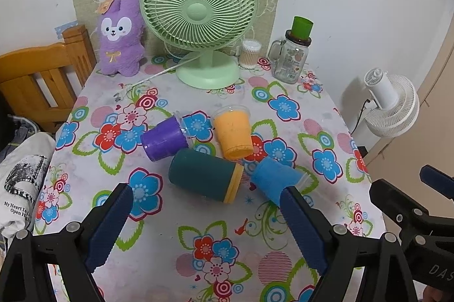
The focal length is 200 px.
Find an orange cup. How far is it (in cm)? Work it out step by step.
Position in the image: (233, 133)
Endpoints: (216, 136), (251, 130)
Span in pixels = sqrt((251 - 216)^2 + (136 - 130)^2) = 36 px
True span ≈ 6.4 cm
Distance = focal length * true span / span in pixels = 200 * 6.4 / 36 = 35.6 cm
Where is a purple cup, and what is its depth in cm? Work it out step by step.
Position in the image: (166, 138)
Endpoints: (144, 151), (182, 130)
Span in pixels = sqrt((182 - 144)^2 + (151 - 130)^2) = 43 px
True span ≈ 7.2 cm
Distance = focal length * true span / span in pixels = 200 * 7.2 / 43 = 33.5 cm
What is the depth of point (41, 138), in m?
0.53
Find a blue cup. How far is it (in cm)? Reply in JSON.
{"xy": [276, 177], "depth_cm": 28.9}
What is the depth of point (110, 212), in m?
0.08
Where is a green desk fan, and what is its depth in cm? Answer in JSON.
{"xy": [200, 16], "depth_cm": 31.2}
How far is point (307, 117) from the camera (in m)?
0.45
